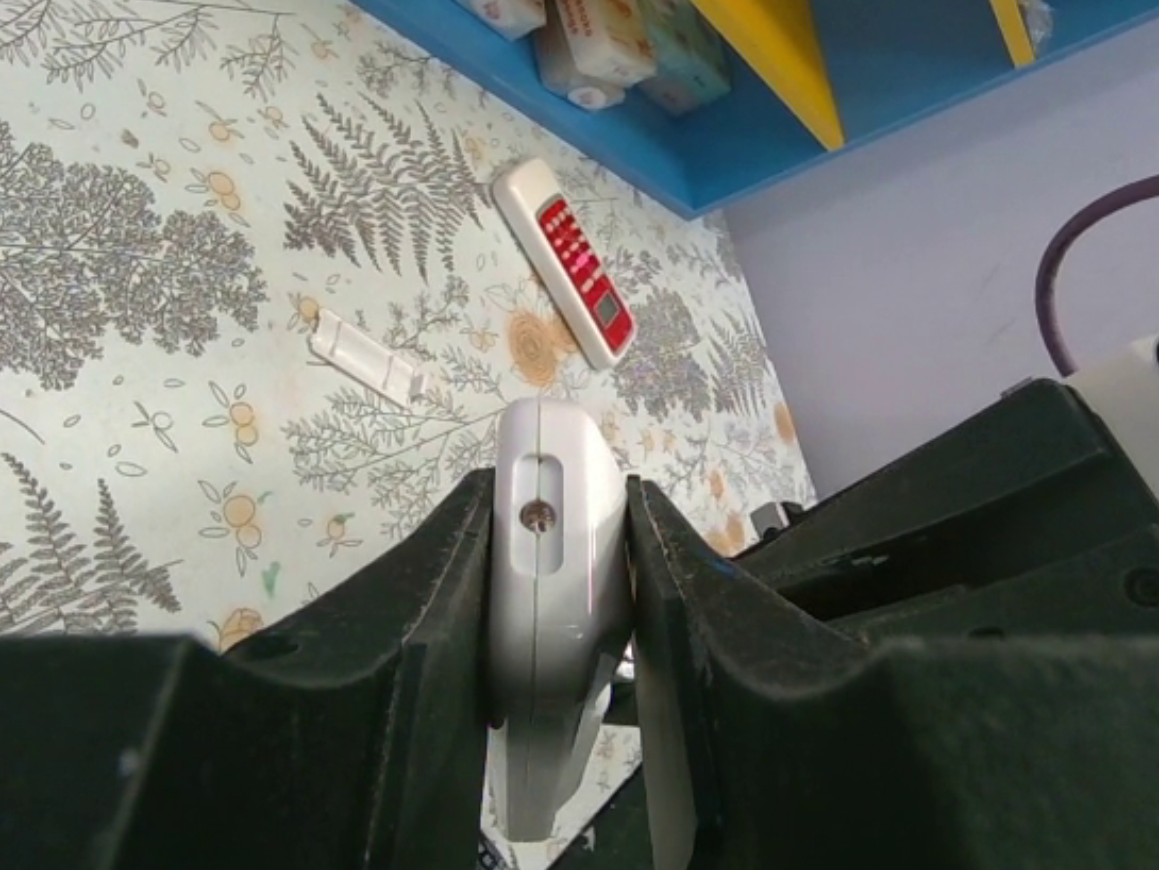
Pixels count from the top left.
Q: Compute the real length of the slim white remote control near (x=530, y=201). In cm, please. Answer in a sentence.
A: A ruler laid along the slim white remote control near (x=530, y=201) would read about 12.9 cm.
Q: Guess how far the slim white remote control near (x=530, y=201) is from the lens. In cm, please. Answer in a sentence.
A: The slim white remote control near (x=530, y=201) sits 48.7 cm from the camera.
